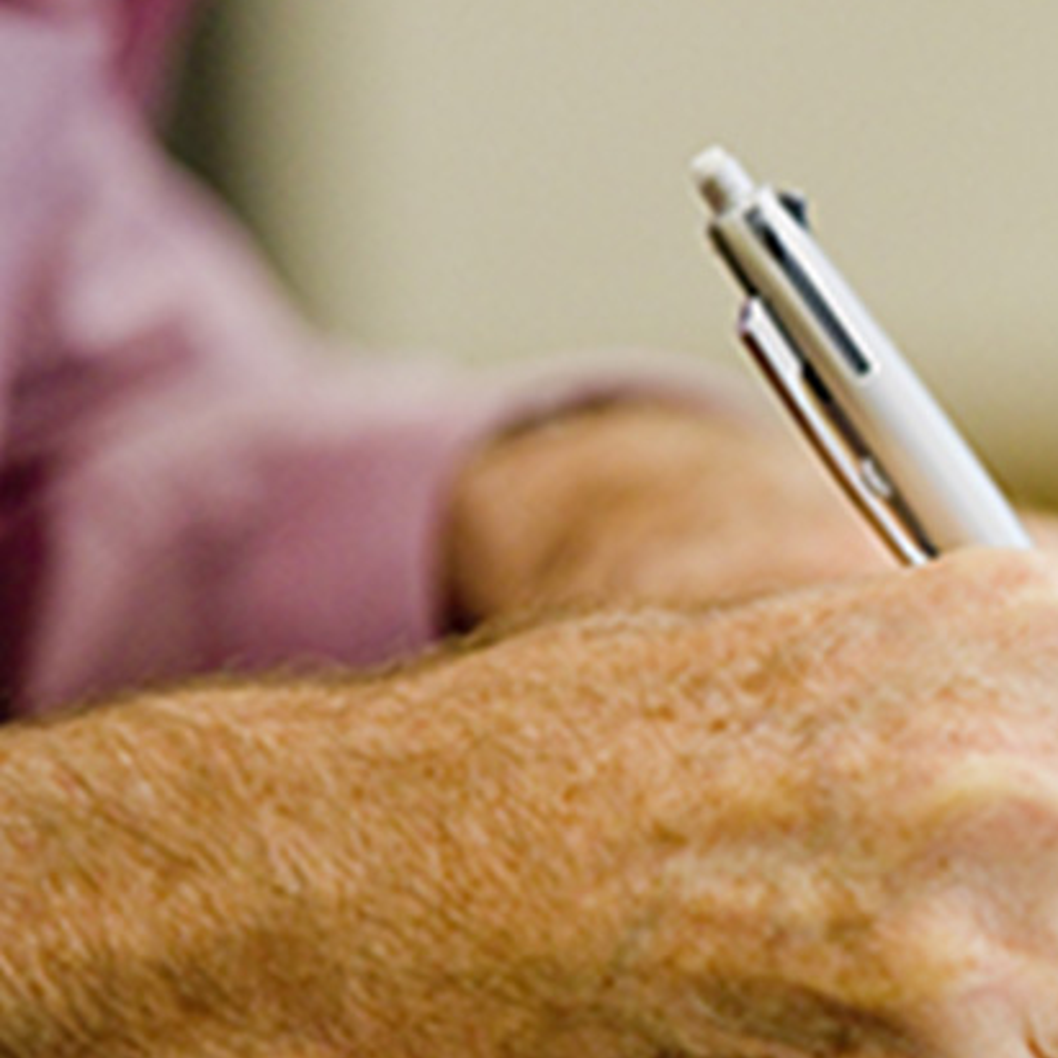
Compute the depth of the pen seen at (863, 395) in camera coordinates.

About 0.549 m

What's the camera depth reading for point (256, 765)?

About 0.540 m

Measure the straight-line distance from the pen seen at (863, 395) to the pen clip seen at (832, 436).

About 0.008 m

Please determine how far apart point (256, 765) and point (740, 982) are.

About 0.070 m

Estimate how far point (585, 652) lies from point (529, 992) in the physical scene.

About 0.045 m

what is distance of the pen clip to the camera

About 0.554 m

